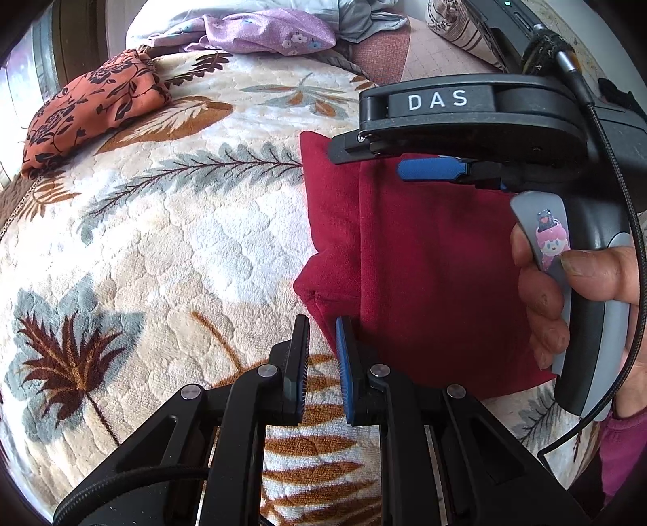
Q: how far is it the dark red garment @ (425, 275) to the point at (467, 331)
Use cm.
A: 5 cm.
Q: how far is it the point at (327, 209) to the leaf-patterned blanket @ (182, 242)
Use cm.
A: 10 cm.
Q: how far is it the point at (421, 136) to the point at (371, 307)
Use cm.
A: 9 cm.
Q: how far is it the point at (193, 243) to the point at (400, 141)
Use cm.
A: 14 cm.
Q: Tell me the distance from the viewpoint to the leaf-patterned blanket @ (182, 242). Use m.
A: 0.15 m.
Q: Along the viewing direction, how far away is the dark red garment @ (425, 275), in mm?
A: 154 mm.
